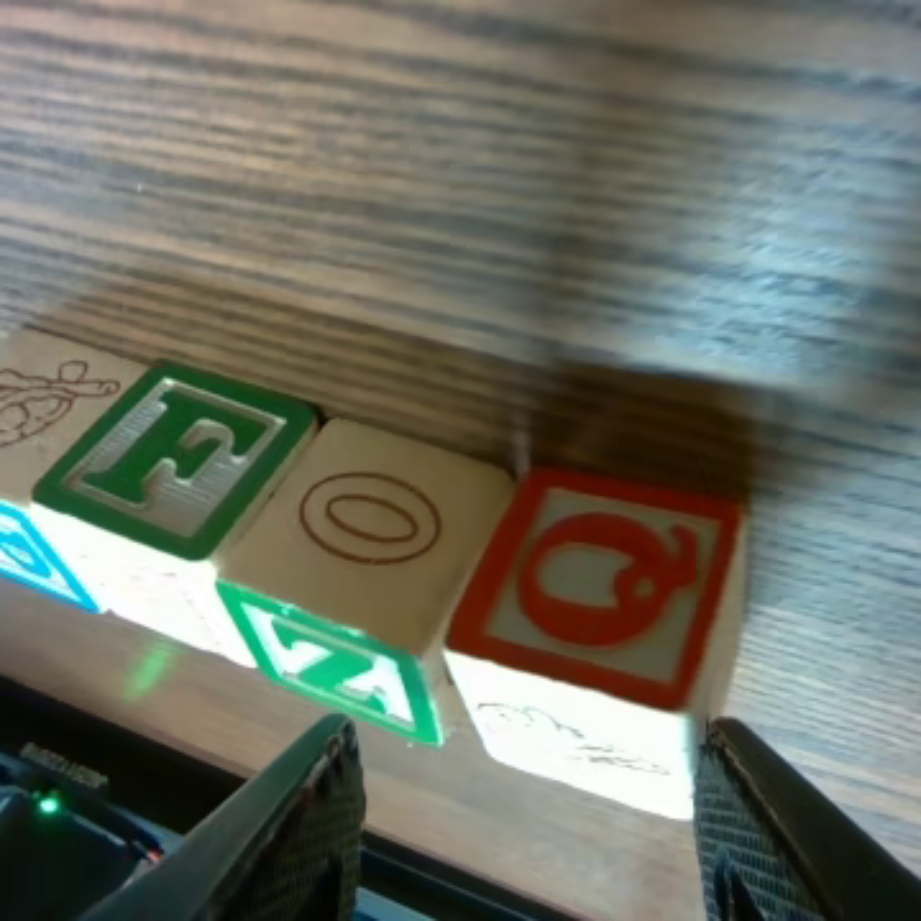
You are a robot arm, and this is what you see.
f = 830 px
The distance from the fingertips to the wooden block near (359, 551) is 1.3 in.
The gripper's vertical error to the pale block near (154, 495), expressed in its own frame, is 0.8 in up.
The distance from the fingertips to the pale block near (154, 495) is 2.4 in.
